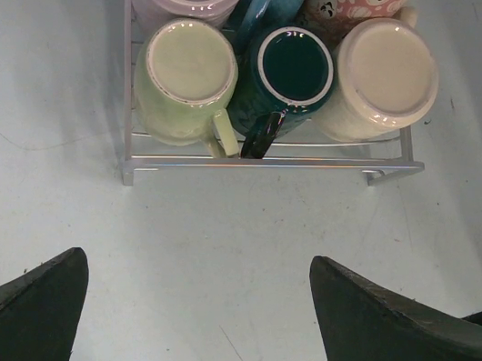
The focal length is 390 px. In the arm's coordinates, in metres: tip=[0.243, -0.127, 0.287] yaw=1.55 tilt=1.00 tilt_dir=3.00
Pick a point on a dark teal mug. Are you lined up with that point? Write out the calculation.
Dark teal mug: at (287, 70)
Where the gripper would land, going straight down: (153, 261)
Offset right in the picture: about 0.105 m
Offset up in the picture: about 0.160 m
Picture right, in the arm's axes = (cos(yaw), sin(yaw)) = (cos(1.55), sin(1.55)) = (0.021, 1.000)
Picture up, in the arm's axes = (-sin(yaw), cos(yaw)) = (-1.000, 0.021)
Move = offset right * picture right + offset up * picture up = 0.105 * (0.021, 1.000) + 0.160 * (-1.000, 0.021) = (-0.158, 0.108) m
Target = tip + move = (0.243, -0.127) + (-0.158, 0.108) = (0.085, -0.019) m
Length of the move = sqrt((-0.158)^2 + 0.108^2) = 0.191 m
Lined up (within 0.02 m)? 0.191 >= 0.02, so no
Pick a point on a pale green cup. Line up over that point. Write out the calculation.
Pale green cup: at (185, 73)
Where the gripper would land, going straight down: (153, 261)
Offset right in the picture: about 0.017 m
Offset up in the picture: about 0.148 m
Picture right, in the arm's axes = (cos(yaw), sin(yaw)) = (cos(1.55), sin(1.55)) = (0.021, 1.000)
Picture up, in the arm's axes = (-sin(yaw), cos(yaw)) = (-1.000, 0.021)
Move = offset right * picture right + offset up * picture up = 0.017 * (0.021, 1.000) + 0.148 * (-1.000, 0.021) = (-0.148, 0.020) m
Target = tip + move = (0.243, -0.127) + (-0.148, 0.020) = (0.095, -0.107) m
Length of the move = sqrt((-0.148)^2 + 0.020^2) = 0.149 m
Already lined up (within 0.02 m)? 0.149 >= 0.02, so no
